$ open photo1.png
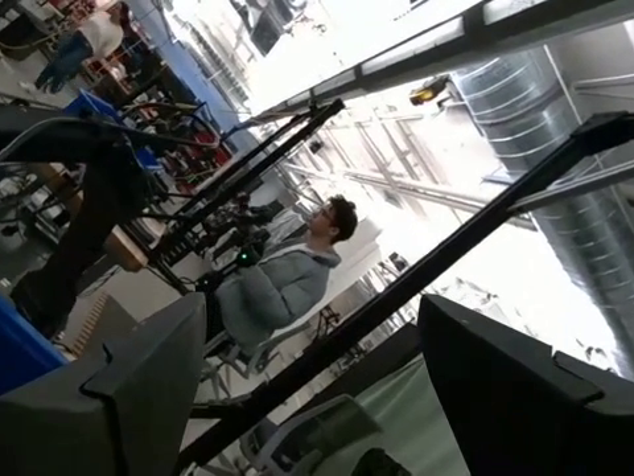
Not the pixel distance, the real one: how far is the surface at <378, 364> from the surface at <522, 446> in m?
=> distance from the surface at <378, 364> to the surface at <522, 446> is roughly 3.45 metres
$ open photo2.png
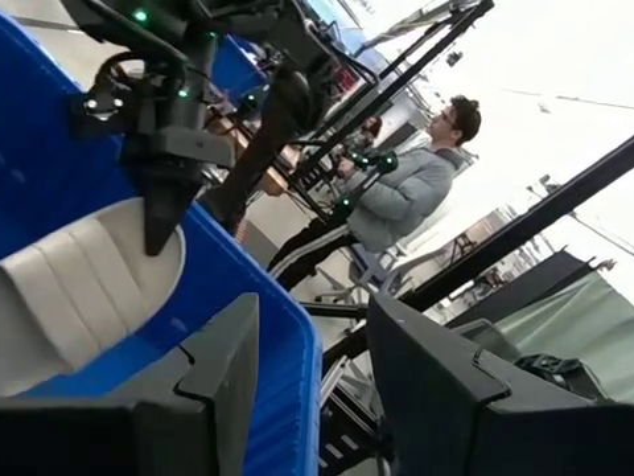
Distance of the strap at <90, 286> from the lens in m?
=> Relative to the camera, the strap at <90, 286> sits at a depth of 0.32 metres.
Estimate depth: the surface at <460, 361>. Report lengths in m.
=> The distance from the camera to the surface at <460, 361> is 0.07 metres.
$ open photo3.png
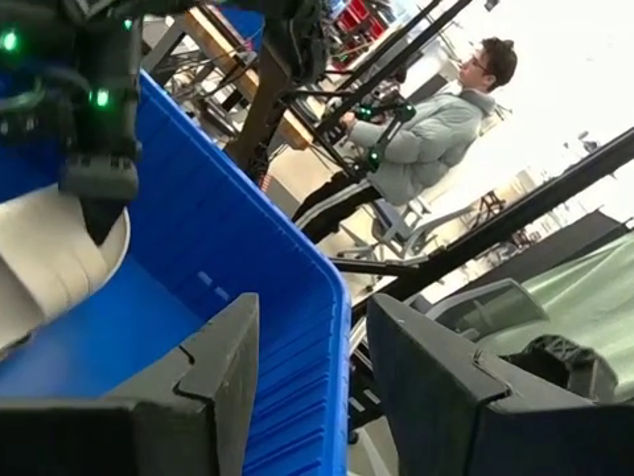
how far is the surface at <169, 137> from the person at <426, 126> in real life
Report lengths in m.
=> Measured in 3D, the distance from the person at <426, 126> to the surface at <169, 137> is 1.79 metres.
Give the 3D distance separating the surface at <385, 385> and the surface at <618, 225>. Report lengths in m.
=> The real-world distance between the surface at <385, 385> and the surface at <618, 225> is approximately 3.44 metres.
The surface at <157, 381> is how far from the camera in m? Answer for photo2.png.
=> The distance between the lens and the surface at <157, 381> is 0.06 metres.
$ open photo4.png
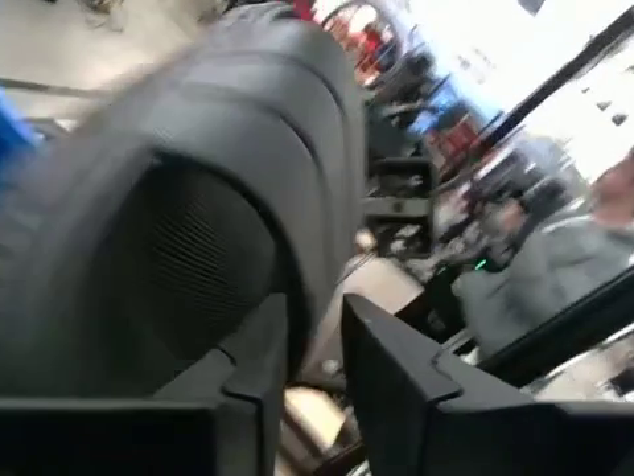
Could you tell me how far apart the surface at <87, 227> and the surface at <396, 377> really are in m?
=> The Euclidean distance from the surface at <87, 227> to the surface at <396, 377> measures 0.07 metres.
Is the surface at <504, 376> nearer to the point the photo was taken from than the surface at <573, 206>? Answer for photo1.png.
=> yes
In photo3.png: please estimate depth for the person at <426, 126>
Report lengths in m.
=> Judging by eye, the person at <426, 126> is 2.09 metres from the camera.
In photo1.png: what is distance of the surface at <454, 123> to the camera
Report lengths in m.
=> Judging by eye, the surface at <454, 123> is 3.52 metres from the camera.
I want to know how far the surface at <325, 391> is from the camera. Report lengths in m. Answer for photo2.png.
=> Judging by eye, the surface at <325, 391> is 0.84 metres from the camera.
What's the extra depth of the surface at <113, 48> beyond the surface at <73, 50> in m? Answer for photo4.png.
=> Along the optical axis, the surface at <113, 48> lies beyond the surface at <73, 50> by 0.42 metres.
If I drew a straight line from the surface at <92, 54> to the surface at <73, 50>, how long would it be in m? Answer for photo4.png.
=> Going straight from the surface at <92, 54> to the surface at <73, 50> covers 0.16 metres.
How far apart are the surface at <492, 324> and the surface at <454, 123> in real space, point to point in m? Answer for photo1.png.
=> The surface at <454, 123> lies at a distance from the surface at <492, 324> of about 3.71 metres.
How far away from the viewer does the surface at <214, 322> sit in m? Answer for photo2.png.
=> The surface at <214, 322> lies at roughly 0.08 metres from the camera.
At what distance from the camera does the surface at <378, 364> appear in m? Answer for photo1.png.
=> The camera sees the surface at <378, 364> at a depth of 3.36 metres.
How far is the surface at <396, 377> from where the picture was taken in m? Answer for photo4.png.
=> Judging by eye, the surface at <396, 377> is 0.07 metres from the camera.
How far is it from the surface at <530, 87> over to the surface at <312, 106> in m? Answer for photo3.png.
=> The surface at <312, 106> lies at a distance from the surface at <530, 87> of about 2.95 metres.
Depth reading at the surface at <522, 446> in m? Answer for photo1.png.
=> The surface at <522, 446> is at a depth of 0.07 metres.
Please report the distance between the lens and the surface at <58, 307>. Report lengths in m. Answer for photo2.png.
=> From the lens, the surface at <58, 307> is about 0.30 metres away.
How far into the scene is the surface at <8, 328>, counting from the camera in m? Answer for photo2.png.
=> The distance from the camera to the surface at <8, 328> is 0.30 metres.
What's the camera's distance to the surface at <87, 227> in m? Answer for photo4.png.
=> The distance between the lens and the surface at <87, 227> is 0.09 metres.
